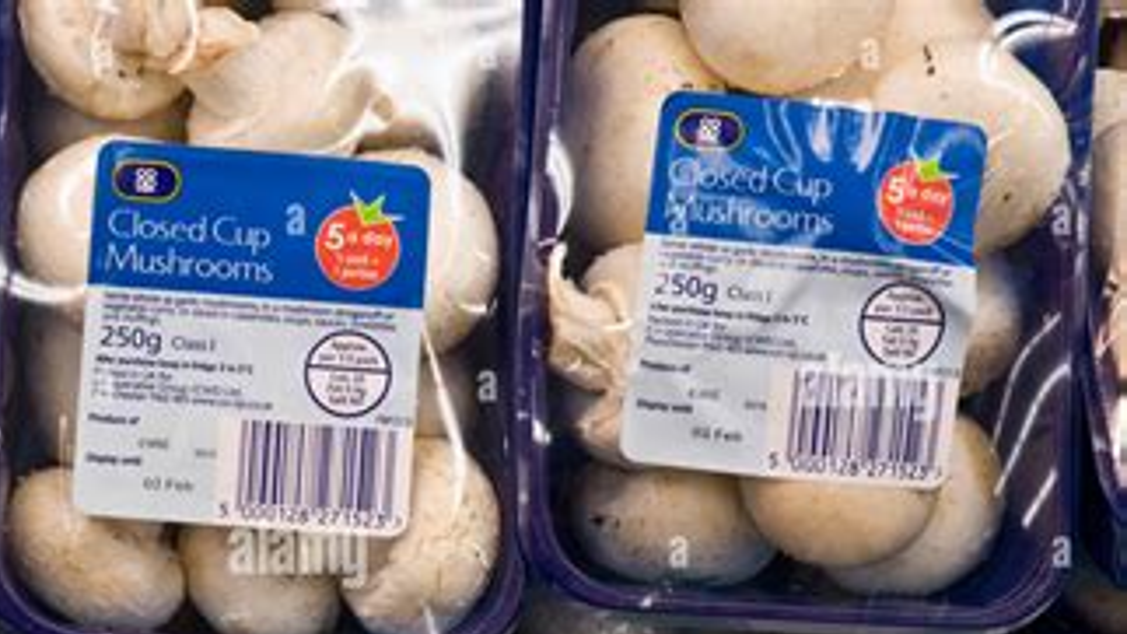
Q: How much length does the mushroom at x=624, y=120 have? (Unit: cm) Tell me briefly.
A: Physically, the mushroom at x=624, y=120 is about 4.3 centimetres in length.
